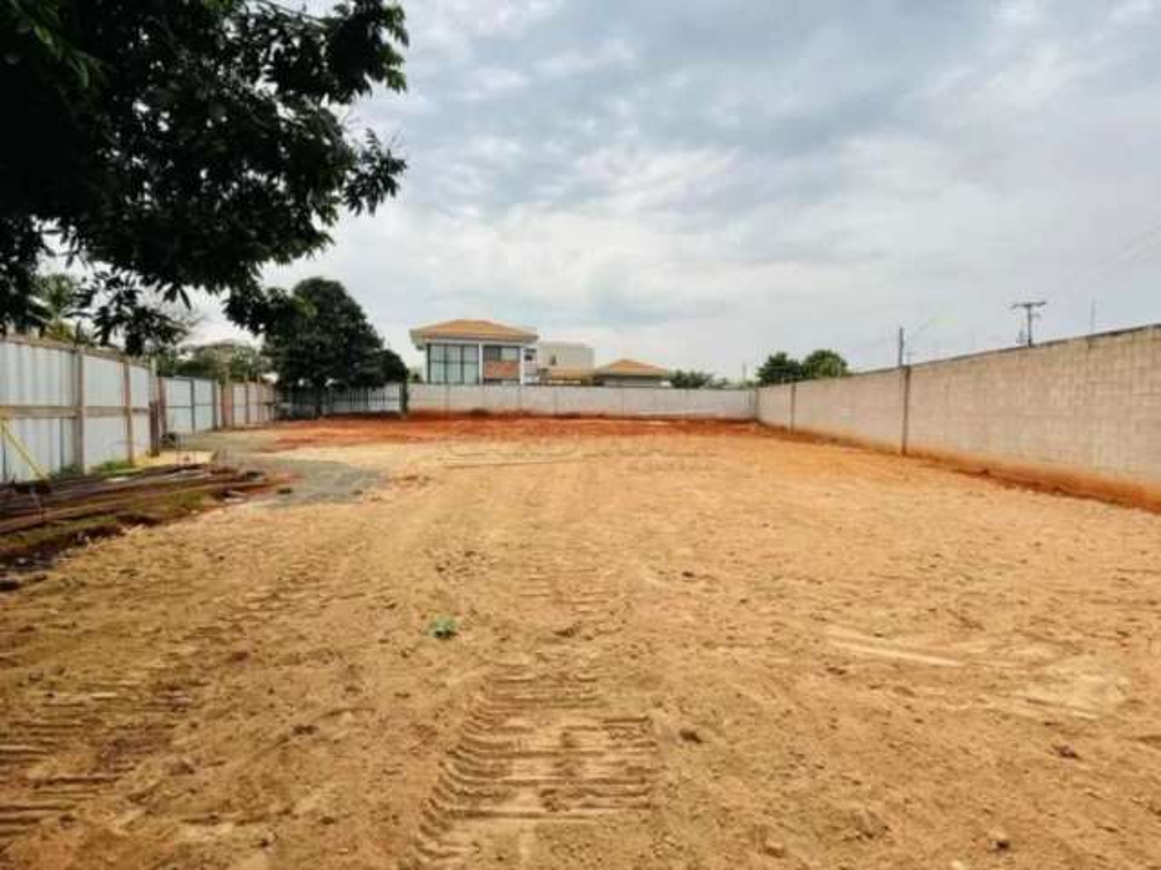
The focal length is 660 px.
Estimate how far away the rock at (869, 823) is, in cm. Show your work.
Endpoints: (856, 810), (882, 837)
Real span ≈ 11.4 cm
Apparent span = √((882 - 856)² + (837 - 810)²) = 37 px
Depth = focal length × real span / apparent span = 660 × 11.4 / 37 = 203.4 cm
